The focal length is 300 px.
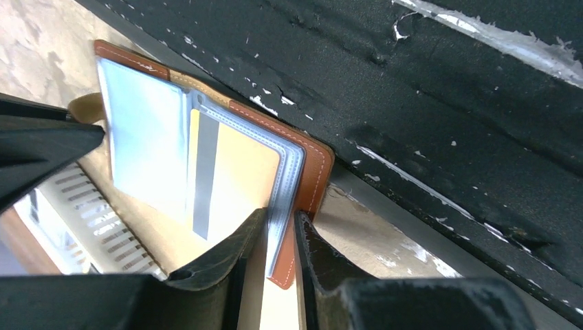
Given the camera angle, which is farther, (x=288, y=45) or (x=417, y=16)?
(x=288, y=45)

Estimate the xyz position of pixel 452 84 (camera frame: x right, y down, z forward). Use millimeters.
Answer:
(49, -26, 92)

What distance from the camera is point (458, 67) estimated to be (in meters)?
0.089

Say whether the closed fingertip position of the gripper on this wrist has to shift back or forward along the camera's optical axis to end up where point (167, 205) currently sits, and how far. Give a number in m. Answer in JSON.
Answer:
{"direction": "forward", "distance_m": 0.054}

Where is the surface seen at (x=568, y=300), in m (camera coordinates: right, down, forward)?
(0.092, 0.045, 0.099)

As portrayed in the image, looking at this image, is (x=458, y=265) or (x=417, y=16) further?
(x=458, y=265)

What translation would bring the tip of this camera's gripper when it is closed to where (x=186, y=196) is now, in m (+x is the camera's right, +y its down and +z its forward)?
(-0.061, -0.006, 0.038)

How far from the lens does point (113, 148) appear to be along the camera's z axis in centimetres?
20.1

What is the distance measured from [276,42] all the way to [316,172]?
56mm

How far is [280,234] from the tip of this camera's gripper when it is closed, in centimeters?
1.4

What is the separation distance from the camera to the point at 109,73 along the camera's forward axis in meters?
0.174

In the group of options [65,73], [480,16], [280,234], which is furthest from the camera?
[65,73]

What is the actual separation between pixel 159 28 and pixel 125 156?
0.092 meters

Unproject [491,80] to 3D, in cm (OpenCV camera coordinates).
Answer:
(5.8, -2.6, 8.6)

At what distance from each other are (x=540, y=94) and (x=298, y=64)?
0.079 metres

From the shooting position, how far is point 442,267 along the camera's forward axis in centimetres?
12.2

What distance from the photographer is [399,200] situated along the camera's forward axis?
11.9 cm

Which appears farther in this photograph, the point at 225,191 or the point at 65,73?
the point at 65,73

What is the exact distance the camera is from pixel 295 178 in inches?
5.31

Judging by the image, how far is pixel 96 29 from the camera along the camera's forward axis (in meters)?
0.186

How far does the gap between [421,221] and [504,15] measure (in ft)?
0.247

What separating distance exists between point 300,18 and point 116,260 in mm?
246

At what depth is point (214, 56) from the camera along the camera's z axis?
0.139m

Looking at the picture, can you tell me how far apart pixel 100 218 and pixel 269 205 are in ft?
0.647

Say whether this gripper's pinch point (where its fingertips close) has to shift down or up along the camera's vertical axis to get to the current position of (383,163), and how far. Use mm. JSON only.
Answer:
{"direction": "up", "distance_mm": 26}

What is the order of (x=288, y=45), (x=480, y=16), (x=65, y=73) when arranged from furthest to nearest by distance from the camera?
(x=65, y=73) → (x=288, y=45) → (x=480, y=16)

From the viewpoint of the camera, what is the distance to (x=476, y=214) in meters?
0.104
